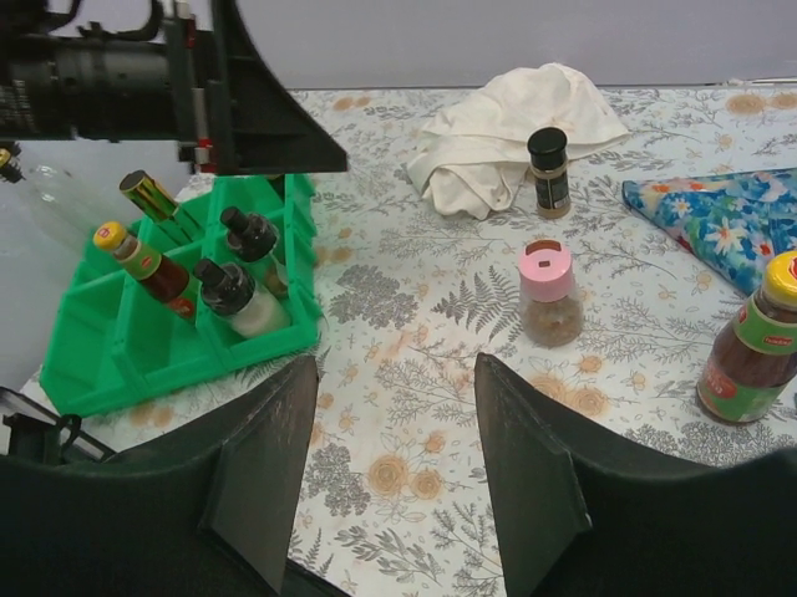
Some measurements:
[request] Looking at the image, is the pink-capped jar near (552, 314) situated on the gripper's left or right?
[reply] right
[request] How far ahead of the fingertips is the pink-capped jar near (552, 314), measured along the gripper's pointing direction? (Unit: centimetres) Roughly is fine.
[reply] ~21 centimetres
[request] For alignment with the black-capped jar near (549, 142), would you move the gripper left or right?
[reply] right
